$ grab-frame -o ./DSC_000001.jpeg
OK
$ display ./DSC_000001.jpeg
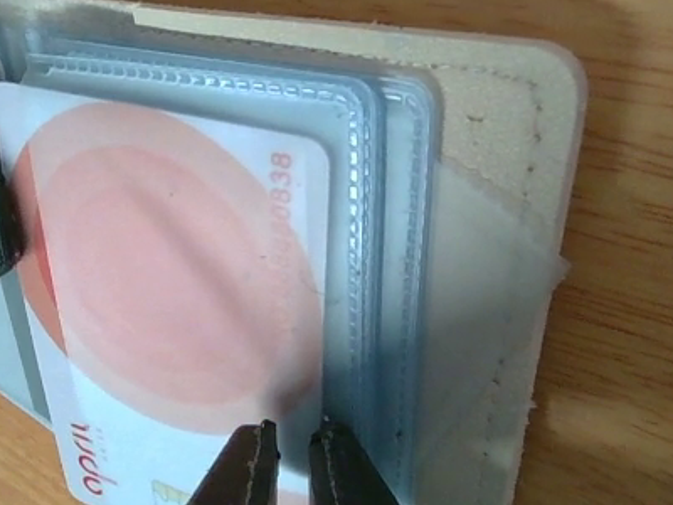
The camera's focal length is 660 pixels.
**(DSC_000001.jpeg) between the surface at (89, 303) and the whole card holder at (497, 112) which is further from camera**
surface at (89, 303)

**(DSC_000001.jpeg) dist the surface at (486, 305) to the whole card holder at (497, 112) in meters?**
0.022

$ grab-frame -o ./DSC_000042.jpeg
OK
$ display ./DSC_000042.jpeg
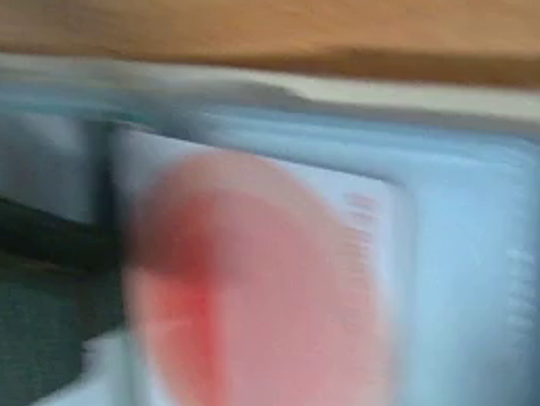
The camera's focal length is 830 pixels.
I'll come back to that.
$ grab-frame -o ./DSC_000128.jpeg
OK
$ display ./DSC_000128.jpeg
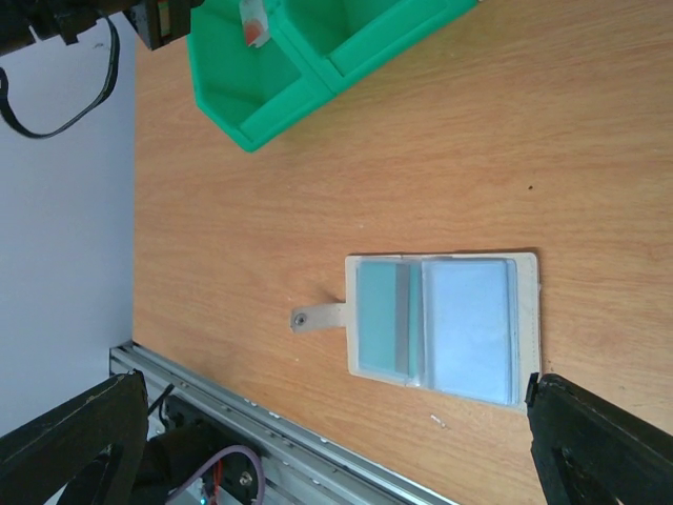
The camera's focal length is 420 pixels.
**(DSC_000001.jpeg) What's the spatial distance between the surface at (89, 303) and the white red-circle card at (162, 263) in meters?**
0.022

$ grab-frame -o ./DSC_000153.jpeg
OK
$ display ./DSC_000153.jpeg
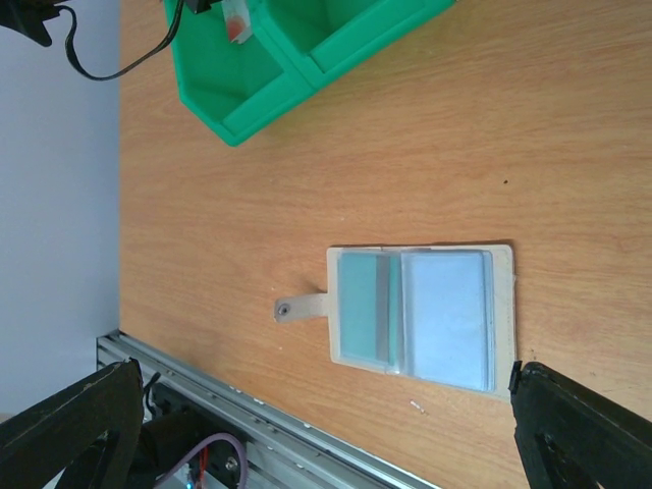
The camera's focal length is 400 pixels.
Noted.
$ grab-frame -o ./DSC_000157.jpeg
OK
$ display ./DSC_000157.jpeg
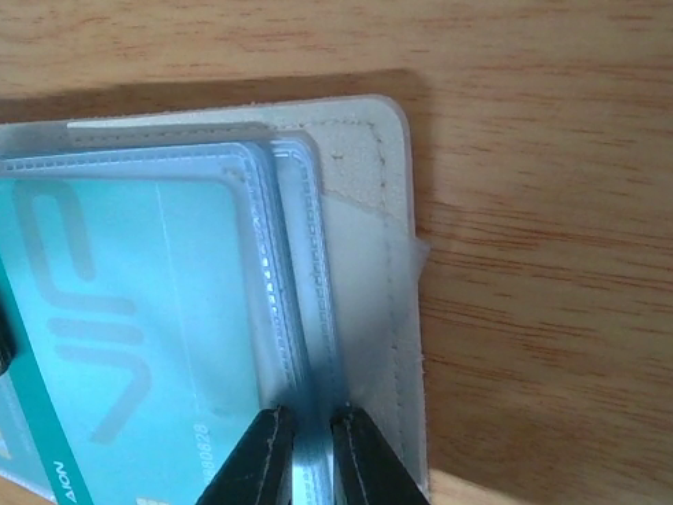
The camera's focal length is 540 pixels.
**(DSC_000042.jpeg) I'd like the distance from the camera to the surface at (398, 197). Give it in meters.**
0.104

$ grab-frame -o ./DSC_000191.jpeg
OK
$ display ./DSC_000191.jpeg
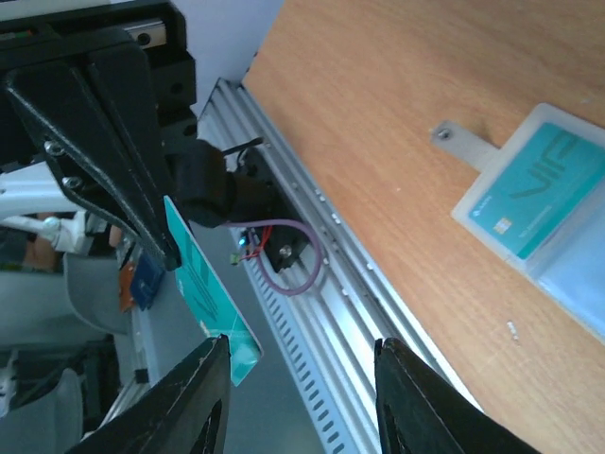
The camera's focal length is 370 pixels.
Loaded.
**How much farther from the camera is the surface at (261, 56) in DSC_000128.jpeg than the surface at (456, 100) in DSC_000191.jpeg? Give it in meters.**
0.110

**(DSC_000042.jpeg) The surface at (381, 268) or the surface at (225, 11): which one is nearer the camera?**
surface at (381, 268)

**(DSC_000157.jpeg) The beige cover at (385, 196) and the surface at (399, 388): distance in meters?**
0.033

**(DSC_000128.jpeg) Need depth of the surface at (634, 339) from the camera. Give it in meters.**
0.229

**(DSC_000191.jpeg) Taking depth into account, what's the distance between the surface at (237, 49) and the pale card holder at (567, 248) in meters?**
0.599

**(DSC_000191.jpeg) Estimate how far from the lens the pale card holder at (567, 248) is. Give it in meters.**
0.238

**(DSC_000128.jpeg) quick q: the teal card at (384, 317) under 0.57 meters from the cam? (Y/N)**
Y

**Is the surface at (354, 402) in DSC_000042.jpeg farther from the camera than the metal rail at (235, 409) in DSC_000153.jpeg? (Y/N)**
N

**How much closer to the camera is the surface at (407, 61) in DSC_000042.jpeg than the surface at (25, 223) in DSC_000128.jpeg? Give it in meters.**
0.499

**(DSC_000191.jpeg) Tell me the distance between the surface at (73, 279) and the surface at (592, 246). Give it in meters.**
1.019

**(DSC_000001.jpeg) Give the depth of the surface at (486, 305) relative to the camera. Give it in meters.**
0.076

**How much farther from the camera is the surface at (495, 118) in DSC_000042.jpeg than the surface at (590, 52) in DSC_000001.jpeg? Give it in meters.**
0.035

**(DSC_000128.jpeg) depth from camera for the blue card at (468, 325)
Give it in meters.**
0.285

